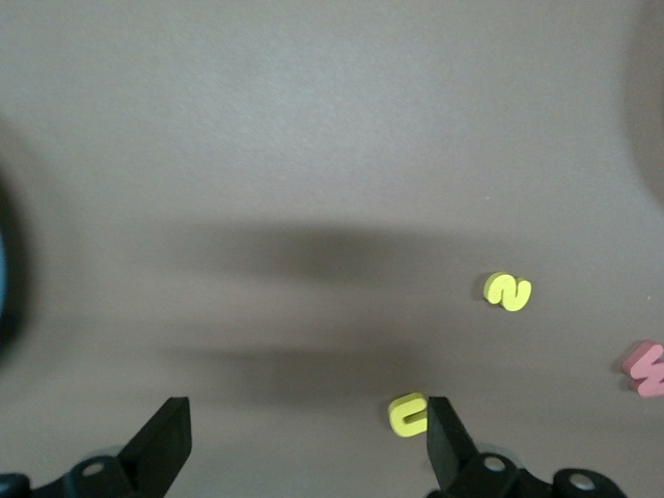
**Taking depth into account, what's the distance between the yellow arch letter at [408, 414] and the spot at pixel [205, 376]? A rough figure will do.**
12 centimetres.

**Checking: how far is the yellow arch letter at [408, 414] from my camera right now? A rough figure will do.**
24 centimetres.

**Give the depth of the spot at pixel [342, 23] relative to the camera. A rough figure will do.**
21 centimetres.

**Estimate the distance that separates the spot at pixel [342, 23] and the spot at pixel [411, 305]. A rough figure will do.**
16 centimetres.

**If you measured straight from the spot at pixel [466, 451] to the spot at pixel [204, 333] with a ruler, what would you get? A rough figure will do.**
17 centimetres.

**Depth estimate for the spot at pixel [205, 376], please. A rough figure will do.**
24 centimetres.

**Compare the spot at pixel [411, 305] with the spot at pixel [466, 451]: which one is closer to the camera?**
The spot at pixel [466, 451].

**How far is the spot at pixel [204, 333] from where the picture was taken? A rough figure will do.**
24 centimetres.

